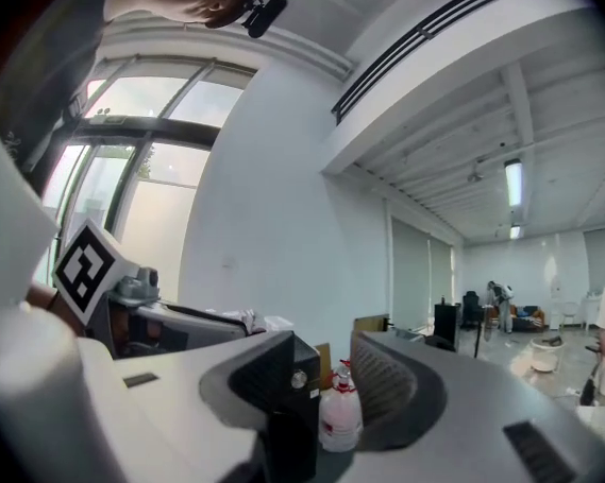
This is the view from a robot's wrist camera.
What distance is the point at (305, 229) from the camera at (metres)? 1.603 m
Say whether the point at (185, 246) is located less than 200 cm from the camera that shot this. yes
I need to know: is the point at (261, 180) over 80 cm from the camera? yes
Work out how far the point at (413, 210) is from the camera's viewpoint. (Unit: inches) 95.1 in
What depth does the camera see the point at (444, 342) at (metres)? 1.383 m
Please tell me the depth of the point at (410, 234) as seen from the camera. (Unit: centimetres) 266.0 cm
